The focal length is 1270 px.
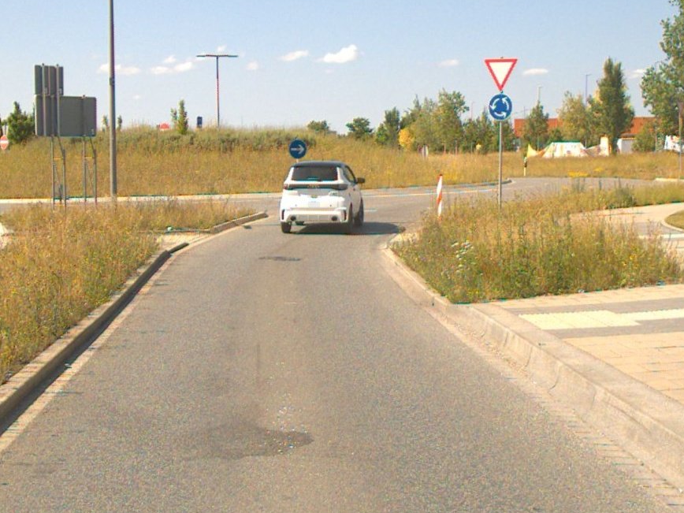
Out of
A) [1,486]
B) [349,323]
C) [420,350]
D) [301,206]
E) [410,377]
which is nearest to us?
[1,486]

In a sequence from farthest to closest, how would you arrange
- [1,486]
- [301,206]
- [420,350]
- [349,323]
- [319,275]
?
[301,206]
[319,275]
[349,323]
[420,350]
[1,486]

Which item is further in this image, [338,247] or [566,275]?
[338,247]

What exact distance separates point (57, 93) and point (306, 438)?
22494mm

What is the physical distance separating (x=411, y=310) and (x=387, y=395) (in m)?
5.67

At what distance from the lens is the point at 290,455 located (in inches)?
279

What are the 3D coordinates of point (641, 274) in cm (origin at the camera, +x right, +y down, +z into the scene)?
(347, 19, 1494)

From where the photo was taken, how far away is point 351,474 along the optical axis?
6753 millimetres

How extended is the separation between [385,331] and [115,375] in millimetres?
3754

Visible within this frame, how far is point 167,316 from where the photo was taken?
13.8m

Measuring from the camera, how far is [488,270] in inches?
586

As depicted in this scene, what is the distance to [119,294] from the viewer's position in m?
15.1

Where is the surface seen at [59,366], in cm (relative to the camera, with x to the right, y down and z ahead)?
(-225, 83, 1010)

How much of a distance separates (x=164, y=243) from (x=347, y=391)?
13265 mm

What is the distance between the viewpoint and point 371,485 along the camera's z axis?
650cm

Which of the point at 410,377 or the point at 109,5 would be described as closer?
the point at 410,377

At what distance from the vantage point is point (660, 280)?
14.9 meters

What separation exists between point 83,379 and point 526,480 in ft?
13.7

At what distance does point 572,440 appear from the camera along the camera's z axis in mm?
7675

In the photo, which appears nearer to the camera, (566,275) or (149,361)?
(149,361)

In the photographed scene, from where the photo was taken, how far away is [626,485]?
653cm

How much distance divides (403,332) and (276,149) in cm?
3367

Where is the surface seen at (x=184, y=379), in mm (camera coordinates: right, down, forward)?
(-1204, 894, 9768)
